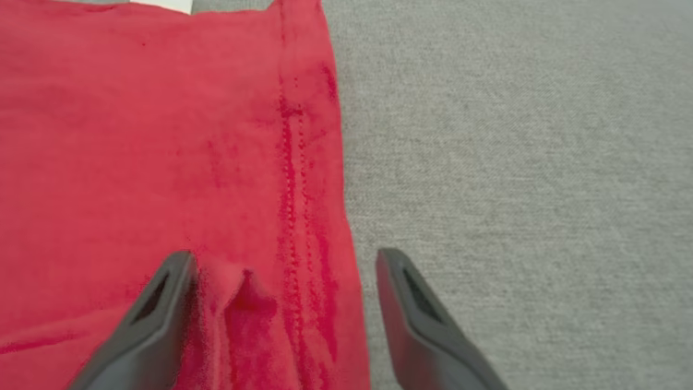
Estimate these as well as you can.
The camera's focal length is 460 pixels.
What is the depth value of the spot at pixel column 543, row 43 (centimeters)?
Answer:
I'd say 23.6 centimeters.
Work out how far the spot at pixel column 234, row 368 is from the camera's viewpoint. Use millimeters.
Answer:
Depth: 96 millimeters.
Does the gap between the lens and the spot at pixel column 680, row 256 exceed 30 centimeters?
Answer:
no
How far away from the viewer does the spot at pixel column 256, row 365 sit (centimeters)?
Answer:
About 9.7 centimeters from the camera.
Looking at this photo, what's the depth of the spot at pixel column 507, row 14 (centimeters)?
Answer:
The camera is 25.8 centimeters from the spot at pixel column 507, row 14.
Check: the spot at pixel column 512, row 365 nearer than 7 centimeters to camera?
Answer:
no
